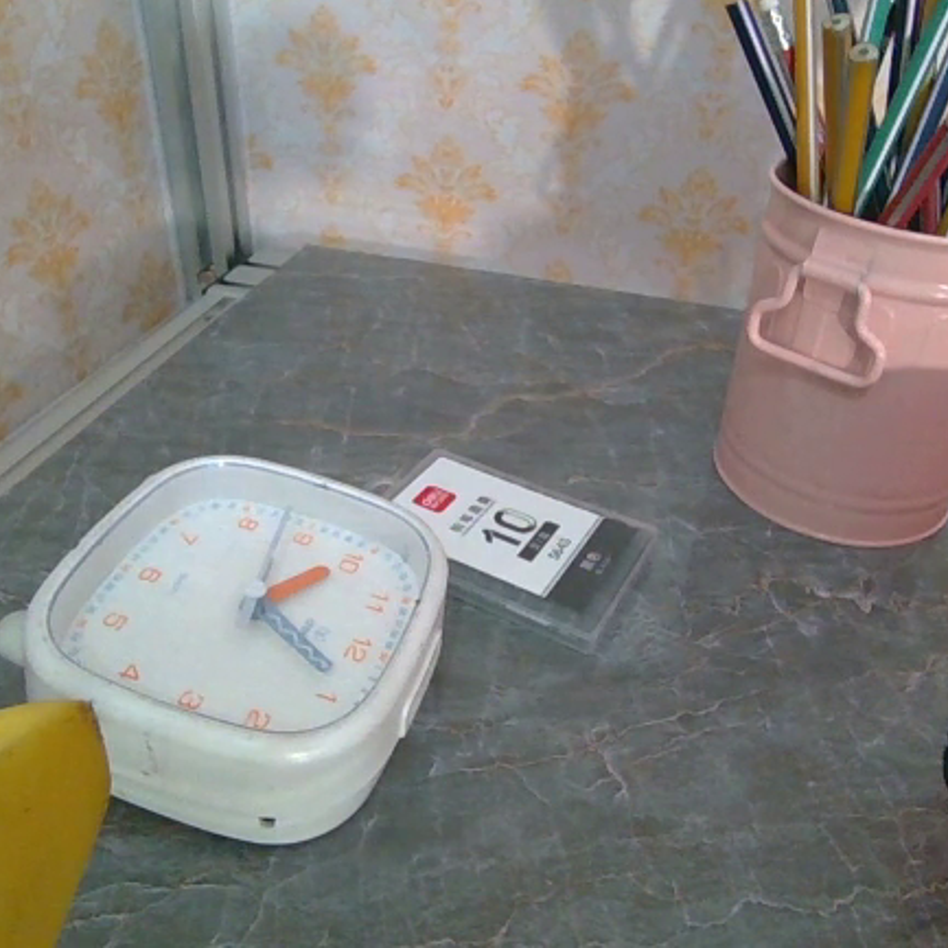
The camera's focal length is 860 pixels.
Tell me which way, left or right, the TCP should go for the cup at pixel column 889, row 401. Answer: Right.
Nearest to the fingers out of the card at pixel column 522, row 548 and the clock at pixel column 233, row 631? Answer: The clock.
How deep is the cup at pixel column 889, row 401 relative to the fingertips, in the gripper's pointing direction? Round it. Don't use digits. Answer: Seven inches.
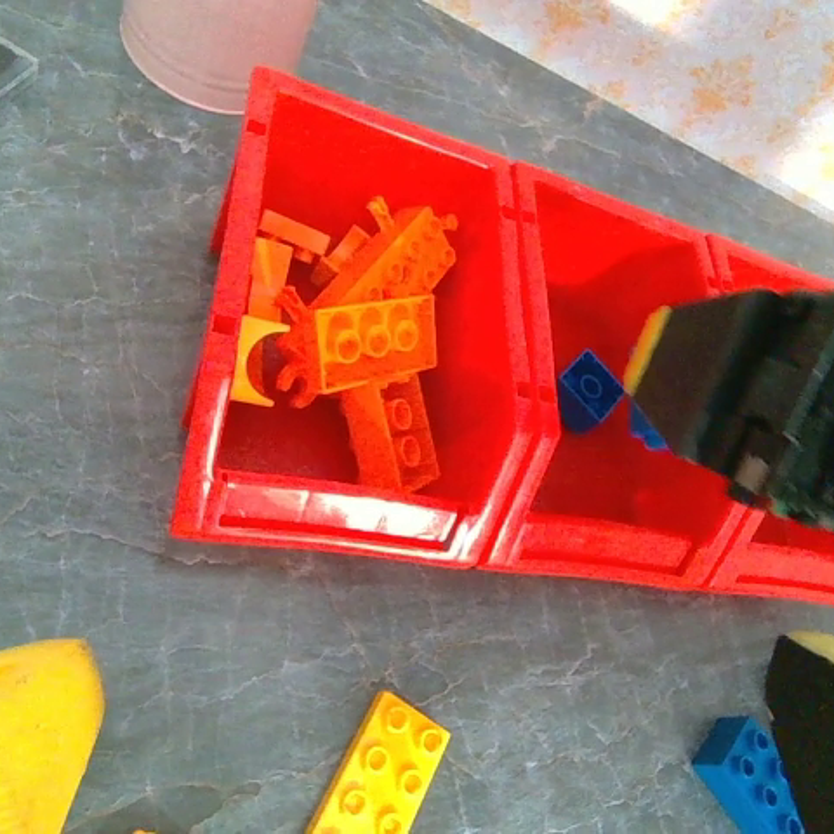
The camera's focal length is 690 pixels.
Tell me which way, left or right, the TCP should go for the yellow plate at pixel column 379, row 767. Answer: Left.
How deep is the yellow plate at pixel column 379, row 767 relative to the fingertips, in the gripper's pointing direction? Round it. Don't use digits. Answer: Four inches.
